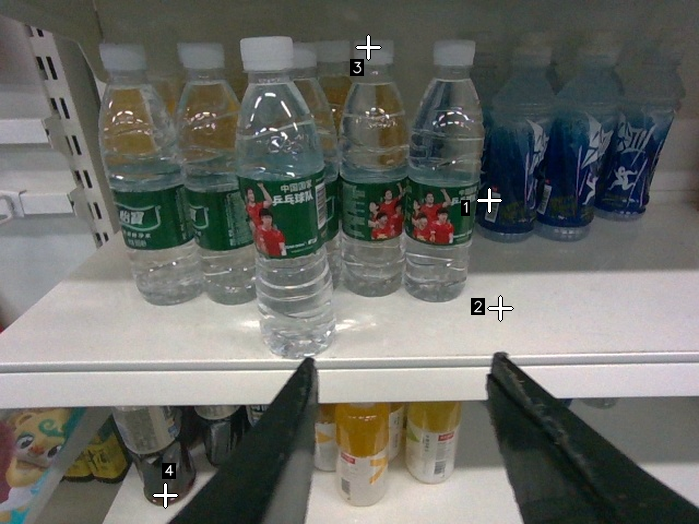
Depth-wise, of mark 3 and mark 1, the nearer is mark 3.
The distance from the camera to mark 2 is 0.42 meters.
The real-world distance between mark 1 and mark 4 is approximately 0.54 meters.
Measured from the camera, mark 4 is 0.53 meters away.
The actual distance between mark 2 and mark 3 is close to 0.26 meters.
